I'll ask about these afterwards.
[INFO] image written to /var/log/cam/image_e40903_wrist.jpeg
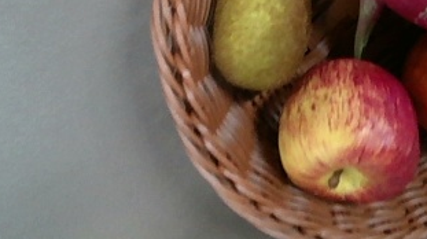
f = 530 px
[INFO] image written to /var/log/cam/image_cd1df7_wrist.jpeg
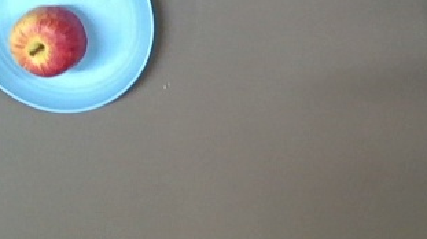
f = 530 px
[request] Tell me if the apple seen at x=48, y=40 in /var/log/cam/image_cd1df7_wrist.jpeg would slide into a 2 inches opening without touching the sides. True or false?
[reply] False.
